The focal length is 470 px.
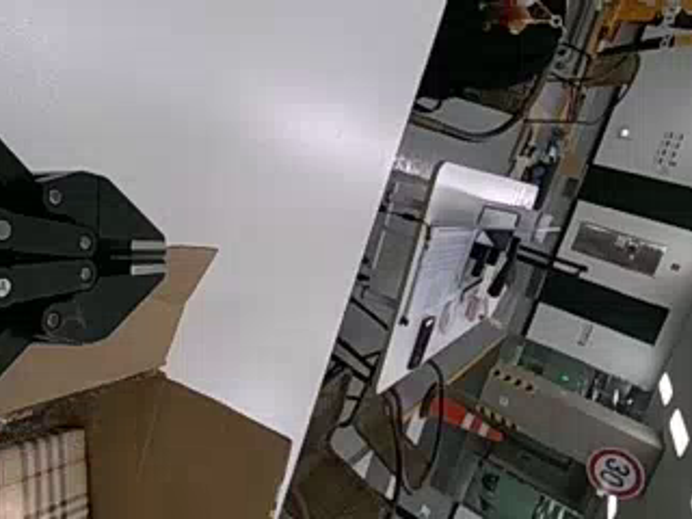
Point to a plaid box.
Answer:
[24,476]

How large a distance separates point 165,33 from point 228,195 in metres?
0.122

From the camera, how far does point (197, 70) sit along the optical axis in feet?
0.989

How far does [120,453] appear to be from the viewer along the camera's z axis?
0.299 metres

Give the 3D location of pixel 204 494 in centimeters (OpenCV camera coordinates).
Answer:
(-8.4, 14.0, 27.9)

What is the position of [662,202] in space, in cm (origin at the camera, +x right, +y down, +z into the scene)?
(511.9, -92.8, 742.4)

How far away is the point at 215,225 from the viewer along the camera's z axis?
0.362 meters

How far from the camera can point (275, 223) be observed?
1.389 feet

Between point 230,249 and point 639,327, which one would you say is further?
point 639,327

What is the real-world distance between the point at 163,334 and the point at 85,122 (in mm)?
126

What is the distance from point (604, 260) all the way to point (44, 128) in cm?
875.2

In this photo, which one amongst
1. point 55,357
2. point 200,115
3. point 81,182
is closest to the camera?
point 81,182

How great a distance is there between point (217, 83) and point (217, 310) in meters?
0.185

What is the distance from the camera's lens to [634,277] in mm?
7743

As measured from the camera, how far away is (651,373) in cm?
796.1

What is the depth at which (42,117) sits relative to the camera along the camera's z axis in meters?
0.241

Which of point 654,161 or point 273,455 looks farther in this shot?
point 654,161

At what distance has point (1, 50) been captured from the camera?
0.218 meters
